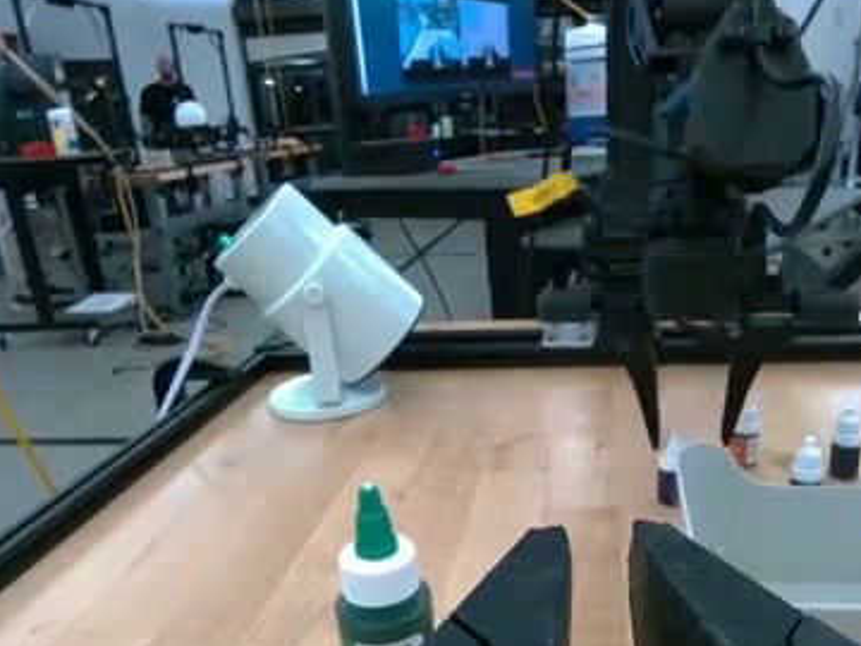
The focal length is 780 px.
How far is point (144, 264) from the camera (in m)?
3.41
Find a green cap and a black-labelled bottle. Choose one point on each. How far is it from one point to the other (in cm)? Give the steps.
Green cap: at (374, 520), depth ~ 25.9 cm
Black-labelled bottle: at (383, 606), depth ~ 26.0 cm
Offset across the image ~ 2.9 cm
Depth offset = 26.0 - 25.9 = 0.1 cm
Straight-line distance = sqrt(offset across the image**2 + depth offset**2) = sqrt(2.9**2 + 0.1**2) = 2.9 cm
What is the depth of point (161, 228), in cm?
313.1
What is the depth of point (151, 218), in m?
3.08
